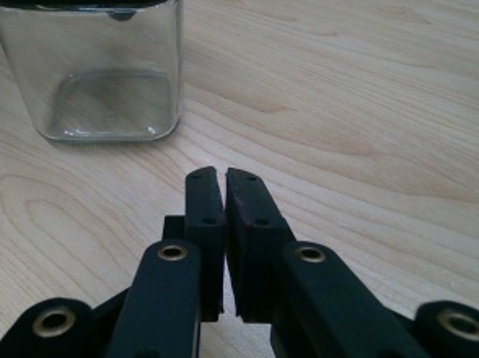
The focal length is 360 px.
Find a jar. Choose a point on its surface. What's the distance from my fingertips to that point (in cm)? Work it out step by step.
Where the fingertips would meet: at (219, 206), depth ≈ 11.2 cm
Jar: at (93, 74), depth ≈ 14.1 cm
Ahead = object depth - fingertip depth = 14.1 - 11.2 = 2.9 cm
Right of the fingertips ≈ -4.8 cm
Down from the fingertips ≈ -5.1 cm
Distance = sqrt(ahead^2 + right^2 + down^2) = sqrt(2.9^2 + (-4.8)^2 + (-5.1)^2) = 7.6 cm
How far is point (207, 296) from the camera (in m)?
0.08
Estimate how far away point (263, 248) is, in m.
0.07
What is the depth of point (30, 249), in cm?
13.6
